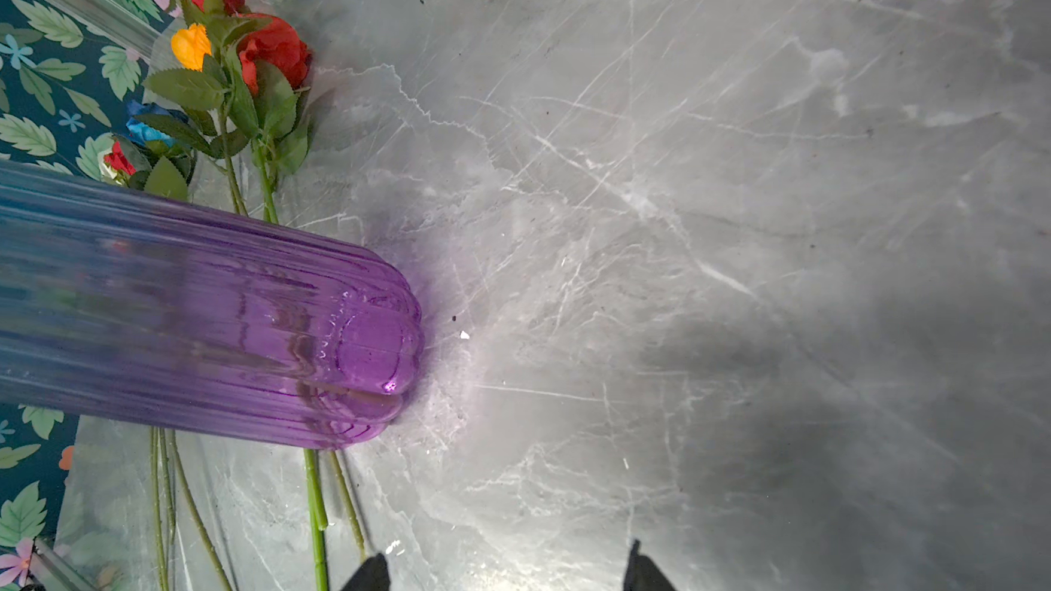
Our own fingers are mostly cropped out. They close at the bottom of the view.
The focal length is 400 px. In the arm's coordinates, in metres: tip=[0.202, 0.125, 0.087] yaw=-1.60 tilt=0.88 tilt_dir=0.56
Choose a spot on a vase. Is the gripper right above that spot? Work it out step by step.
Vase: pixel (91, 297)
Where the gripper would land: (609, 523)
Gap right in the image ≈ -0.134 m
Gap up in the image ≈ 0.076 m
Image right, in the arm's axes = (cos(yaw), sin(yaw)) = (cos(-1.60), sin(-1.60)) = (-0.029, -1.000)
Image up, in the arm's axes = (-sin(yaw), cos(yaw)) = (1.000, -0.029)
Move = gap right * image right + gap up * image up = -0.134 * (-0.029, -1.000) + 0.076 * (1.000, -0.029) = (0.080, 0.132) m
Goal = tip + move = (0.202, 0.125) + (0.080, 0.132) = (0.282, 0.257) m
Distance to move = sqrt(0.080^2 + 0.132^2) = 0.154 m
Lined up (within 0.02 m)? 0.154 >= 0.02, so no
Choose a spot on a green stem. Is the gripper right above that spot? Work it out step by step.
Green stem: pixel (179, 467)
Where the gripper would land: (609, 523)
Gap right in the image ≈ -0.389 m
Gap up in the image ≈ 0.014 m
Image right, in the arm's axes = (cos(yaw), sin(yaw)) = (cos(-1.60), sin(-1.60)) = (-0.029, -1.000)
Image up, in the arm's axes = (-sin(yaw), cos(yaw)) = (1.000, -0.029)
Move = gap right * image right + gap up * image up = -0.389 * (-0.029, -1.000) + 0.014 * (1.000, -0.029) = (0.025, 0.389) m
Goal = tip + move = (0.202, 0.125) + (0.025, 0.389) = (0.227, 0.514) m
Distance to move = sqrt(0.025^2 + 0.389^2) = 0.390 m
Lined up (within 0.02 m)? 0.390 >= 0.02, so no
